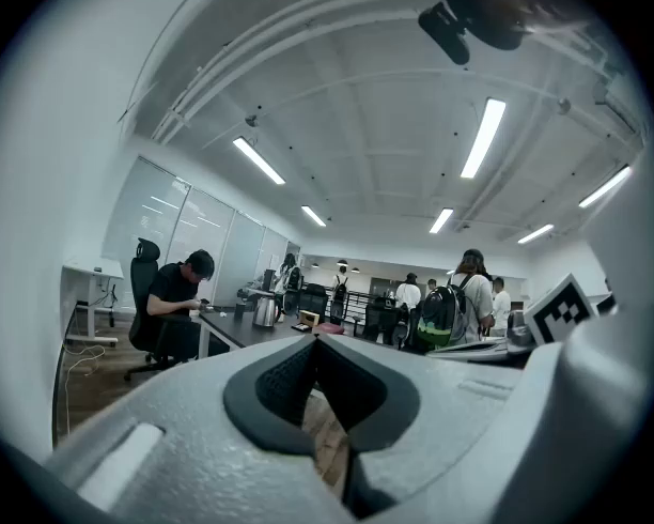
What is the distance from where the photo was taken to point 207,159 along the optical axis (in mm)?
2341

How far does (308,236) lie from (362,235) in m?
2.079

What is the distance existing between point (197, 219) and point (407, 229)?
559.0 cm

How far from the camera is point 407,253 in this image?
4783 millimetres

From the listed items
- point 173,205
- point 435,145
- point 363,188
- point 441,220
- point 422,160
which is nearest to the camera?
point 173,205

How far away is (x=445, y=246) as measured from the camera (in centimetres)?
438.7

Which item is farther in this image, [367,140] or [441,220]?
[441,220]

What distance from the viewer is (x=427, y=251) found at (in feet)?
14.989

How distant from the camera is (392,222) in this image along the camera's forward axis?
5.067m

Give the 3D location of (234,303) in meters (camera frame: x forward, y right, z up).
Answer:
(3.501, -2.215, -1.011)

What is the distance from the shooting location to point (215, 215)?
2.804 meters

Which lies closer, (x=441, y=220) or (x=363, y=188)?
(x=441, y=220)

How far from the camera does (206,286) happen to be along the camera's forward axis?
110.41 inches

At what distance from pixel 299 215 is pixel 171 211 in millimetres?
4114

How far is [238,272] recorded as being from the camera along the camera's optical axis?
356.0 cm

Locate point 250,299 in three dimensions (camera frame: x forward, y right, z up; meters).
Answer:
(3.692, -1.873, -0.949)

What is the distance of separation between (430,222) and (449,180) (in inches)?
74.89

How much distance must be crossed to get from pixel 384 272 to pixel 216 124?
5.898 m

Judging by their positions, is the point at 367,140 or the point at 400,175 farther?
the point at 400,175

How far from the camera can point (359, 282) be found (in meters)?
5.475

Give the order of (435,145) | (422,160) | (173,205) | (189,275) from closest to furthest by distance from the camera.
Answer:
(189,275), (173,205), (435,145), (422,160)

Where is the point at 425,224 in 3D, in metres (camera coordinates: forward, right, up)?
(4.665, 3.164, 1.189)

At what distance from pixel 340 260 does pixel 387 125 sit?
4.223 metres
